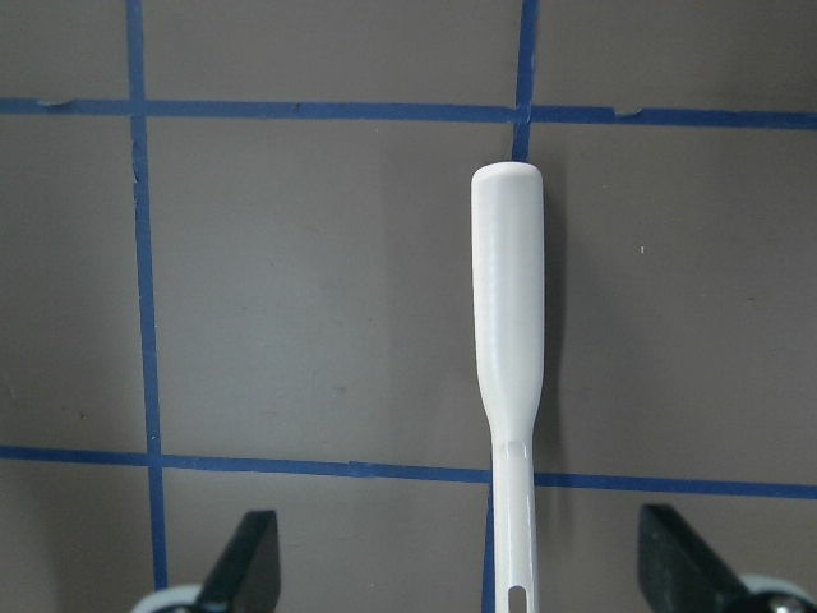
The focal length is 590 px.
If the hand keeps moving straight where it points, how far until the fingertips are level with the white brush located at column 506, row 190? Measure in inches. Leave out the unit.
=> 6.5
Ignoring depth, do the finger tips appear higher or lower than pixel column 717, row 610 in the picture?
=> higher
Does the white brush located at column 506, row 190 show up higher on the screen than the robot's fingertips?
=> yes
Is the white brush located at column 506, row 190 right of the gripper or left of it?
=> right
